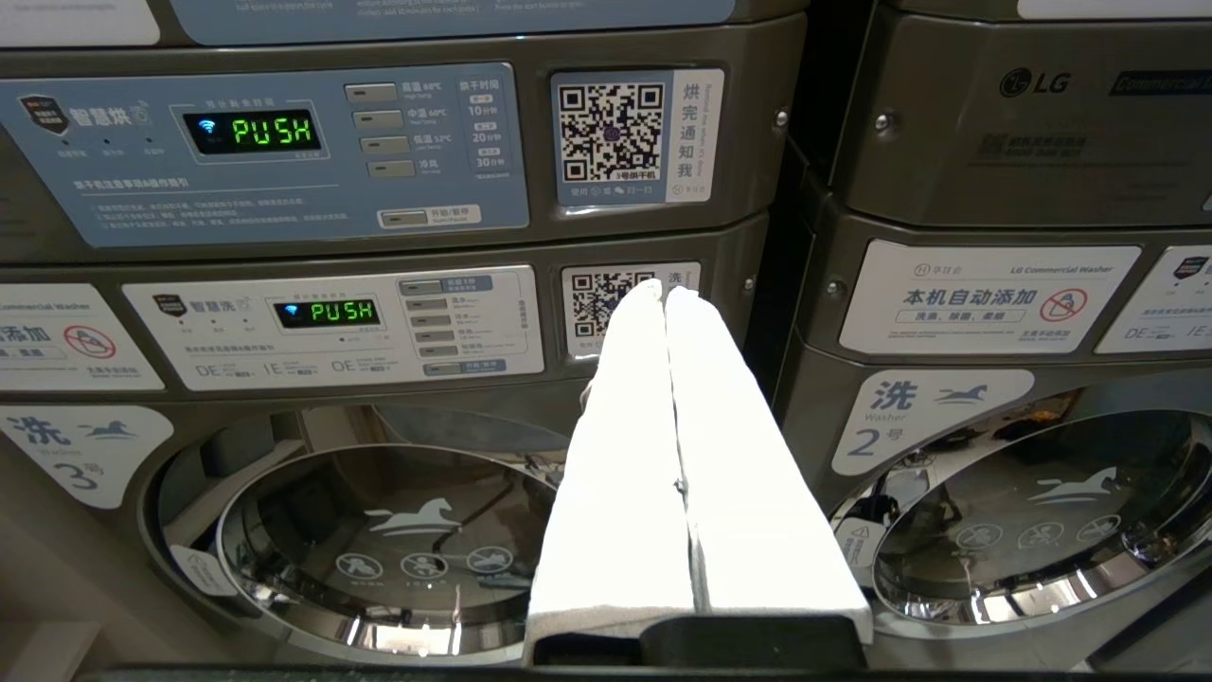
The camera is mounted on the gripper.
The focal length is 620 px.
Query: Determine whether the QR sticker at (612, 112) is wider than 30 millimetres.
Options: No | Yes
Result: Yes
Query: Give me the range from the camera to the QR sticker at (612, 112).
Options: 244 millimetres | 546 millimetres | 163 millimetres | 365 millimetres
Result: 365 millimetres
